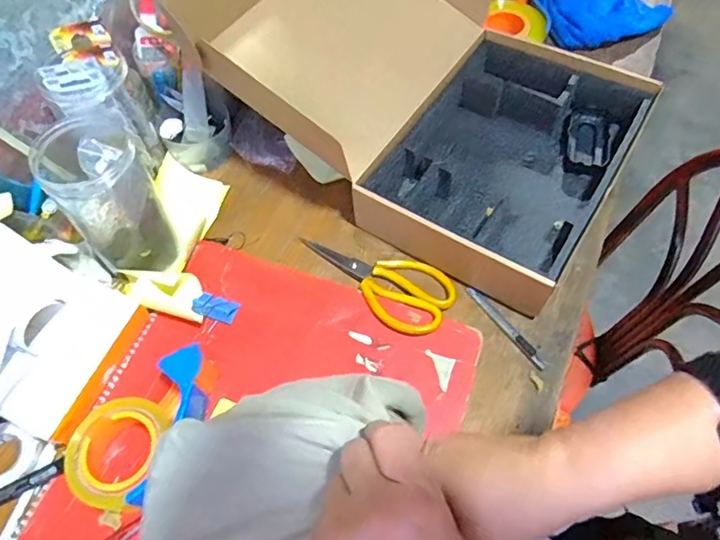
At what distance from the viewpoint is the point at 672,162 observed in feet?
5.587

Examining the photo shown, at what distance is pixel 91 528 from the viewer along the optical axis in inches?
20.35

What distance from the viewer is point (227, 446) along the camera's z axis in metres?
0.331

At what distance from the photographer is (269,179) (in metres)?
0.738

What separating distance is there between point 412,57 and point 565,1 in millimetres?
260

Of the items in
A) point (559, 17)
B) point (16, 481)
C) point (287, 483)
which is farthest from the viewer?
point (559, 17)

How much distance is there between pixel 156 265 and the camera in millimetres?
652

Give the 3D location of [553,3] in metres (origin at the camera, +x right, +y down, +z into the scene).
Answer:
(0.310, -0.427, 0.824)

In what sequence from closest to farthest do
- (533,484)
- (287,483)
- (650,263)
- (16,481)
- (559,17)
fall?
(533,484)
(287,483)
(16,481)
(559,17)
(650,263)

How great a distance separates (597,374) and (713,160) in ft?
1.301

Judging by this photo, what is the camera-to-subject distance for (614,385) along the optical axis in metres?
0.812

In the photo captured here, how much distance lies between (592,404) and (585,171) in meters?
0.401

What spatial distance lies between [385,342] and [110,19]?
1.866ft

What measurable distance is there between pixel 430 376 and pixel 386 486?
0.342 m

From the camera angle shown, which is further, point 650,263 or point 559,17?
point 650,263

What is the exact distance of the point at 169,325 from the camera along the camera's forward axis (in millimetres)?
619

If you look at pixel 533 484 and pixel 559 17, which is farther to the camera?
pixel 559 17

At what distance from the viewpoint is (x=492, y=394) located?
579 mm

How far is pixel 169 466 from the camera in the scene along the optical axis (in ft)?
1.122

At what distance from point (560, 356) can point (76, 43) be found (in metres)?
0.645

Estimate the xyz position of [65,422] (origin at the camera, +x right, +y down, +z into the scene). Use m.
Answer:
(-0.303, 0.155, 0.549)

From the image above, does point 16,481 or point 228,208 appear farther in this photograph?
point 228,208

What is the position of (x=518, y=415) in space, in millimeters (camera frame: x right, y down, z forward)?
(166, 152, 566)
